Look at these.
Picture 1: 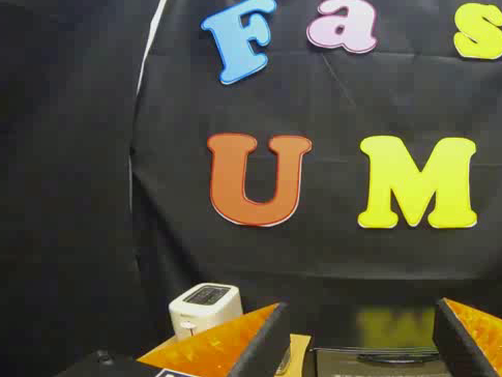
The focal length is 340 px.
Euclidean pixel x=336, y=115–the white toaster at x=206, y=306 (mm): 646
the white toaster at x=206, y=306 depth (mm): 668
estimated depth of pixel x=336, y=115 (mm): 868
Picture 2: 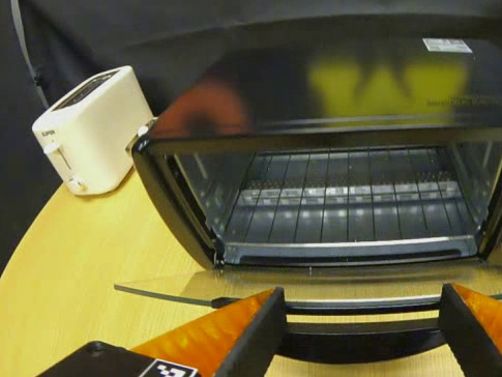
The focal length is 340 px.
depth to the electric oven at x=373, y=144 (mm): 177
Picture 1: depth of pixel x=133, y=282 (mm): 979
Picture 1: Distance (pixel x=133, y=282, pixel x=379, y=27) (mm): 1169
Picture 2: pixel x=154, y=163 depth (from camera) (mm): 231
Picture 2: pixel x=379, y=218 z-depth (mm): 301
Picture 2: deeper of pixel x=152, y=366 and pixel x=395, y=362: pixel x=395, y=362
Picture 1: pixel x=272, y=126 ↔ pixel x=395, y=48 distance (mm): 451
